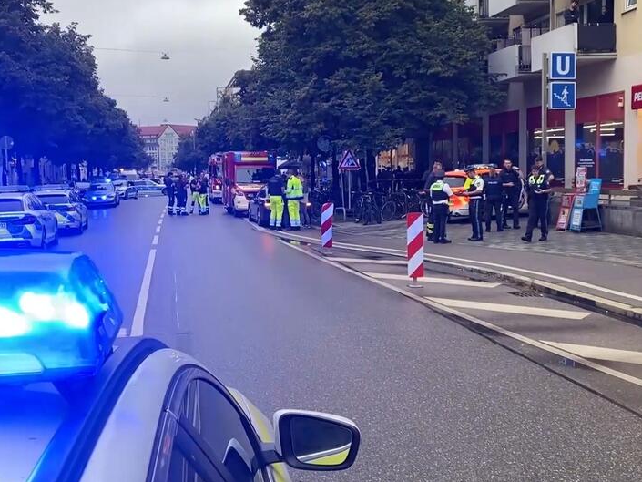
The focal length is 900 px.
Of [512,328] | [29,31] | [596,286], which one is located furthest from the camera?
[29,31]

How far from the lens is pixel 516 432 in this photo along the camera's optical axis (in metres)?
6.28

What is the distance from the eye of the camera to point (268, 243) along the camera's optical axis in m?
24.0

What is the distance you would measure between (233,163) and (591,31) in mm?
18138

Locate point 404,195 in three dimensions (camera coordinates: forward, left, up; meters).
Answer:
(32.15, -2.99, 1.63)

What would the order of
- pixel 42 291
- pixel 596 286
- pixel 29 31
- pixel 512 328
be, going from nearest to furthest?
pixel 42 291 → pixel 512 328 → pixel 596 286 → pixel 29 31

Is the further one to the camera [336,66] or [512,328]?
[336,66]

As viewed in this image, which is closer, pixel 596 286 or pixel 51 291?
pixel 51 291

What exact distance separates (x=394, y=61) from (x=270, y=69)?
5521mm

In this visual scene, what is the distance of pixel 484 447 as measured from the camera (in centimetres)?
593

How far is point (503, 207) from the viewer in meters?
24.7

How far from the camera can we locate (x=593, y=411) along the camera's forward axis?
6835 mm

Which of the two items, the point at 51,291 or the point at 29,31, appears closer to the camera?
the point at 51,291

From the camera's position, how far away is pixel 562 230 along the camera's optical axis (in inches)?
921

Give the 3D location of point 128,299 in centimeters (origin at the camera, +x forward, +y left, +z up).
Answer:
(1333, 285, -86)

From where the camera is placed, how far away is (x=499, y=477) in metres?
5.37

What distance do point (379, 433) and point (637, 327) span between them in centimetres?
543

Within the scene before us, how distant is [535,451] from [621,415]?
1213 mm

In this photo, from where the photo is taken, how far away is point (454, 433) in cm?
628

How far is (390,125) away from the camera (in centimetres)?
3299

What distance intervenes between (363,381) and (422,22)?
27.7m

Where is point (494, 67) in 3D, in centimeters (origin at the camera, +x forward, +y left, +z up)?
(3600, -694, 691)

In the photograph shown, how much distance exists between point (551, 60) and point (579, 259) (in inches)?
232
